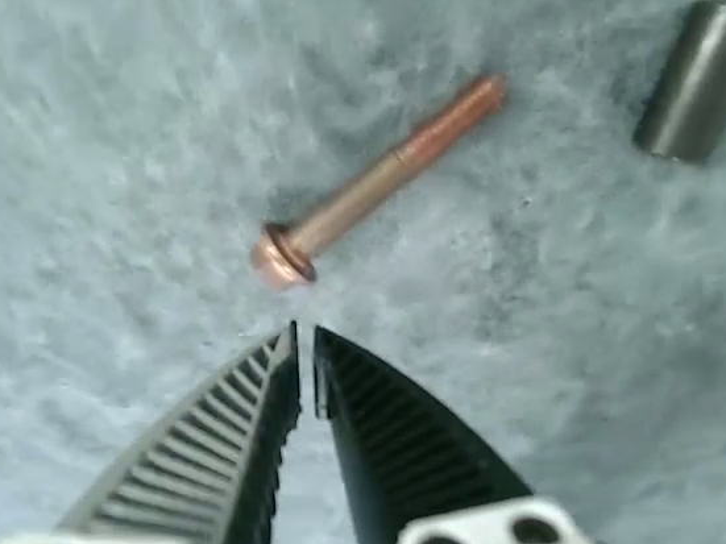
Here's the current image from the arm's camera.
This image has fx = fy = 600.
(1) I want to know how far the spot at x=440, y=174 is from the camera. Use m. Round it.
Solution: Looks like 0.16m.
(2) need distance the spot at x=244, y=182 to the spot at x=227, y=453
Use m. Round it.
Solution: It comes to 0.08m.
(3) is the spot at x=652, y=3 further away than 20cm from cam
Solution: No
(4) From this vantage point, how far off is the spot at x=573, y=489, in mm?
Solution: 228mm or so.
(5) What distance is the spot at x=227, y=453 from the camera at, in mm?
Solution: Around 91mm.
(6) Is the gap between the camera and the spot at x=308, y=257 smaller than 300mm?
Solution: Yes
